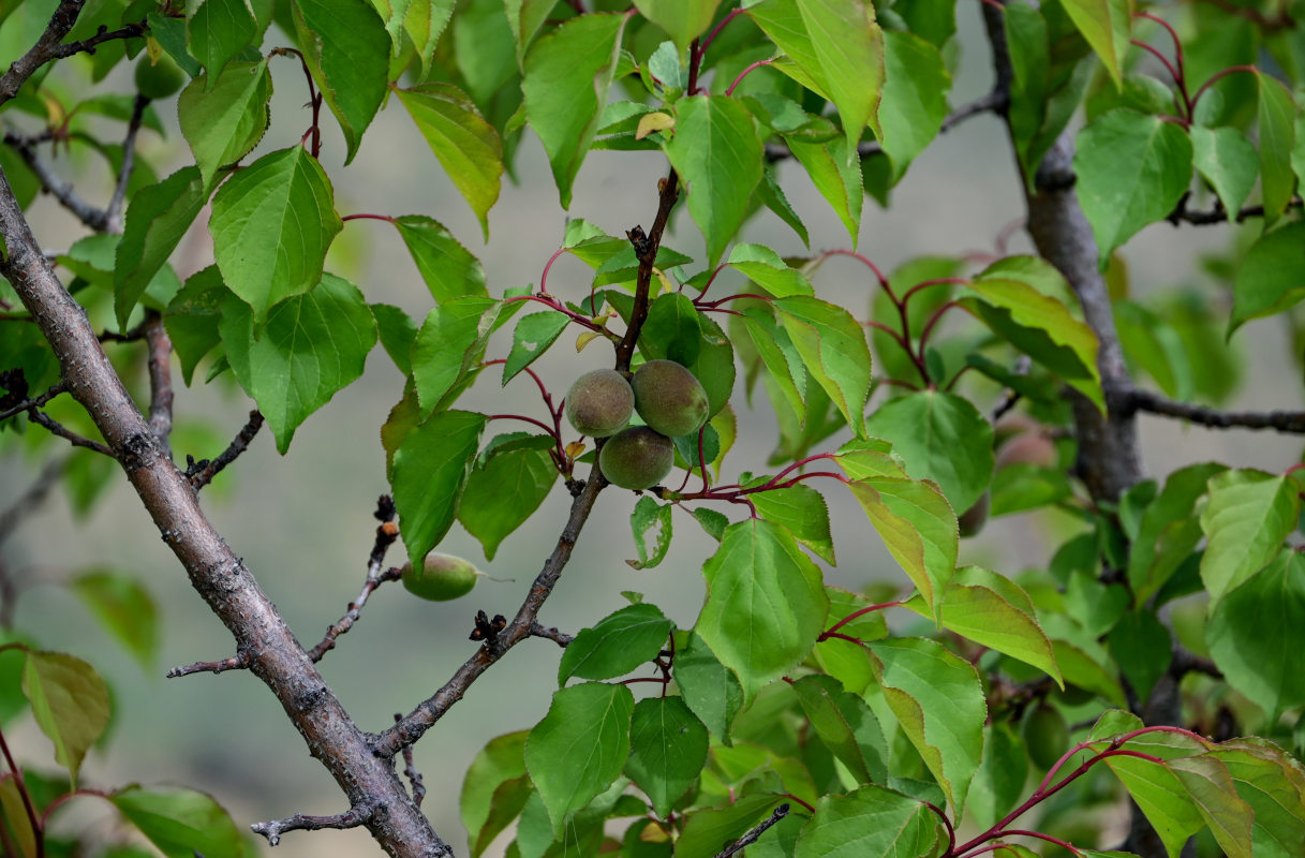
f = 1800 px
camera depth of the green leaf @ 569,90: 50 centimetres.
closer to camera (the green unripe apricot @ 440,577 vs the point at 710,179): The point at 710,179.
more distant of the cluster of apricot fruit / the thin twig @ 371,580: The thin twig.
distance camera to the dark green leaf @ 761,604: 53 centimetres.
